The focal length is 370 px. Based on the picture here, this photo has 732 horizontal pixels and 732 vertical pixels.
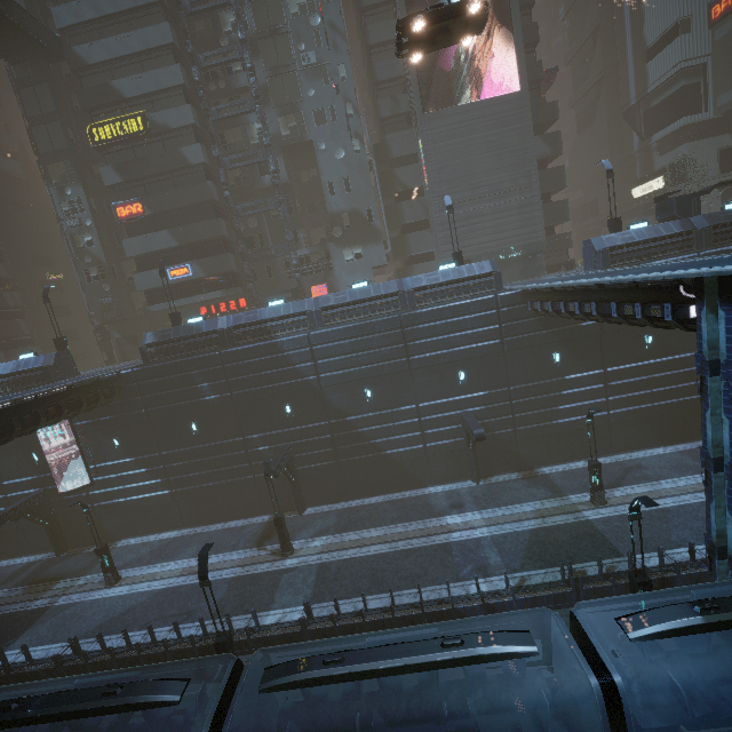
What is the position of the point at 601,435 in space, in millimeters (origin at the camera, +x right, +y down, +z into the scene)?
(15493, 4561, 24125)

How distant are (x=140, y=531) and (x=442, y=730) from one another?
26677 mm

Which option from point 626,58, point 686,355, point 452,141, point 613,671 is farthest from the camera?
point 626,58

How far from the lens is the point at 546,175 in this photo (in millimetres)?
34156

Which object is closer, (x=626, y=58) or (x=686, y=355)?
(x=686, y=355)

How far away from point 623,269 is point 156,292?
3516 cm

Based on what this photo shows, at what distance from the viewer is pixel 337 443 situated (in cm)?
2461

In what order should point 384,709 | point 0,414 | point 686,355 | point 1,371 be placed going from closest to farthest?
point 384,709 < point 0,414 < point 686,355 < point 1,371

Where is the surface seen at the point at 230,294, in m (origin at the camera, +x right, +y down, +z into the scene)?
(-12.08, -6.37, 32.62)

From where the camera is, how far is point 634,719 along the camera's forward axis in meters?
9.34

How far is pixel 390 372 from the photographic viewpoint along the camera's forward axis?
23625 millimetres

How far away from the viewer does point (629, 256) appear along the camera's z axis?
878 inches

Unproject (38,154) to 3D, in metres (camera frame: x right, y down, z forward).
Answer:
(-28.99, -18.67, 32.38)

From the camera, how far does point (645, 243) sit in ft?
73.1

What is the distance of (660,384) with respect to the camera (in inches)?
913

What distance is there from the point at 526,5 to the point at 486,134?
12.4 metres

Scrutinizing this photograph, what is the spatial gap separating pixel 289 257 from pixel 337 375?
1454cm

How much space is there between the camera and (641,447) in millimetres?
24188

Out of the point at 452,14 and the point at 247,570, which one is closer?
the point at 452,14

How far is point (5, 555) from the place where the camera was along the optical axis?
27312 mm

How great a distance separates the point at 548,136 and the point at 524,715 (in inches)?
1600

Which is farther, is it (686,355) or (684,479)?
(686,355)

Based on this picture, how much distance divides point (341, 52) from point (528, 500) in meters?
38.2
